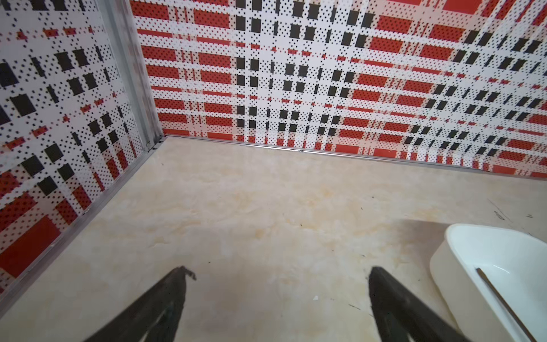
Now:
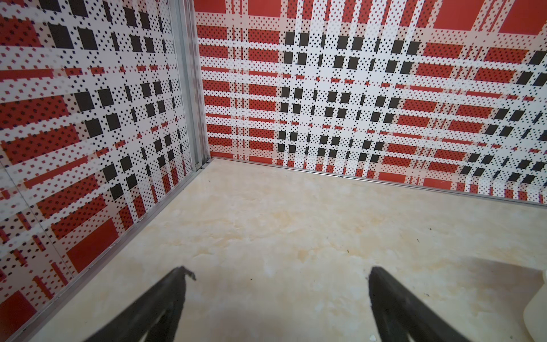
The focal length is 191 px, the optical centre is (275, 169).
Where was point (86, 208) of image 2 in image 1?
[8, 210]
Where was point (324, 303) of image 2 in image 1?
[276, 275]
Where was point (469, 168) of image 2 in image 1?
[411, 139]
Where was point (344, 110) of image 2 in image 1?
[303, 84]
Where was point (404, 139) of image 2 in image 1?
[358, 113]
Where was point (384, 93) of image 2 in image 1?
[340, 66]
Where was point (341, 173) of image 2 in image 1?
[301, 147]
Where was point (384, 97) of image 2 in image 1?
[340, 71]
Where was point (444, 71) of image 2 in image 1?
[395, 46]
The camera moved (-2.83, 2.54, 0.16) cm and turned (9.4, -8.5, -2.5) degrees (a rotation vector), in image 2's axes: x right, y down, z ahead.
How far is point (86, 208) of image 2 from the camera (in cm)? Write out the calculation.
Same point in image 1: (8, 210)
Lens distortion: small
With the camera's turn undone = (8, 210) rotated by (-9.4, 8.5, 2.5) degrees = (68, 224)
Disparity in x = 68 − 86 = -18 px
Pixels from centre = 68 − 275 = -207 px
Depth = (focal length × move right − pixels from centre × move ahead) / disparity = (191 × (-2.83) − (-207) × 0.16) / (-18) = (-540.53 − (-33.12)) / (-18) = -507.41 / (-18) = 28.2 cm
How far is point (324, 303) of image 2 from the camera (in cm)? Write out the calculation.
Same point in image 1: (276, 275)
Lens distortion: small, but non-square pixels can throw off triangulation
Depth by eye ≈ 23.8 cm
